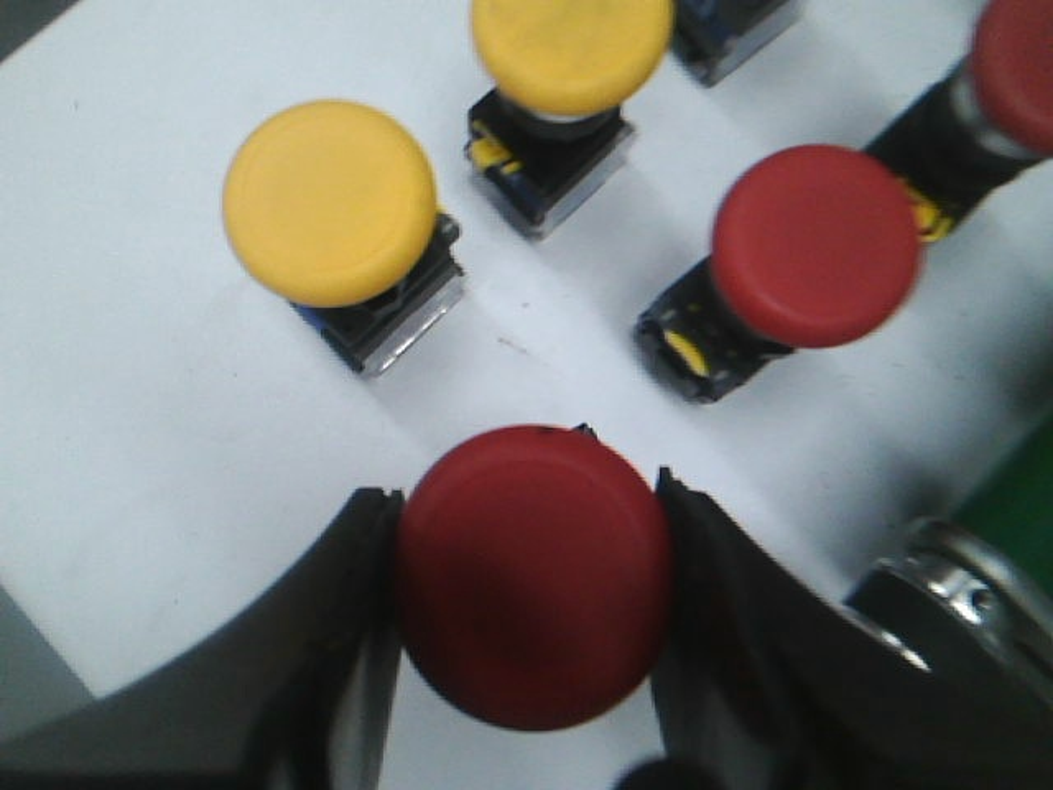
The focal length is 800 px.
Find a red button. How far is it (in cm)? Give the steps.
Position in the image: (535, 563)
Opposite edges: (533, 427), (533, 729)
Size in pixels = 729 − 427 = 302 px
Real size ≈ 3.9 cm
Depth = focal length × real size / size in pixels = 800 × 3.9 / 302 = 10.3 cm
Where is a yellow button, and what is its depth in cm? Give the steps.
Position in the image: (331, 204)
Opposite edges: (243, 144), (417, 260)
Size in pixels = √((417 − 243)² + (260 − 144)²) = 209 px
Real size ≈ 3.7 cm
Depth = focal length × real size / size in pixels = 800 × 3.7 / 209 = 14.2 cm
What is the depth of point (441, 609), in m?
0.105
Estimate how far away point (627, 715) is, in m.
0.203
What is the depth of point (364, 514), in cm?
10.9
